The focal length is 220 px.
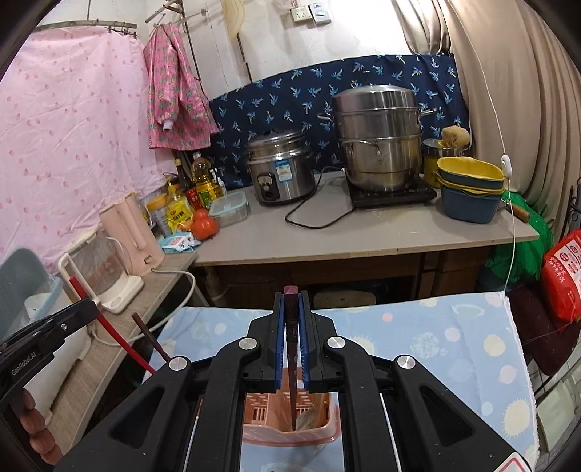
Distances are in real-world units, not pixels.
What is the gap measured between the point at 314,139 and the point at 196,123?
1.833ft

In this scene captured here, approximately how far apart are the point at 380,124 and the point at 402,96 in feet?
0.380

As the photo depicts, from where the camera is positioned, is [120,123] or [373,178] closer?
[373,178]

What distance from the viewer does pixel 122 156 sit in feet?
2.390

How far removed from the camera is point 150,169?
35.03 inches

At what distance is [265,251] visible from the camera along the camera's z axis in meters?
0.598

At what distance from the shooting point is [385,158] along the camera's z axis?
0.573m

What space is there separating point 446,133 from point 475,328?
649 millimetres

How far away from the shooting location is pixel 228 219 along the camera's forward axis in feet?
2.561

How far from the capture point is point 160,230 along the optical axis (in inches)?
32.15

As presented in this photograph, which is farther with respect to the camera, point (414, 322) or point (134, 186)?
point (134, 186)

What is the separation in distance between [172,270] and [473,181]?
32.76 inches

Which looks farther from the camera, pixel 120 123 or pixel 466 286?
pixel 120 123

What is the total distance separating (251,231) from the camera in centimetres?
71.8

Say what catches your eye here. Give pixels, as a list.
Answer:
- red chopstick (119, 338)
- dark brown chopstick (292, 327)

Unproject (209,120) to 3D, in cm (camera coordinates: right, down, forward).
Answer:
(-38.2, -54.9, 91.9)

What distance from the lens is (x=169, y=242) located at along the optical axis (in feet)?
2.331

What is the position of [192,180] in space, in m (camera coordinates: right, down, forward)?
(-0.419, -0.239, 0.887)
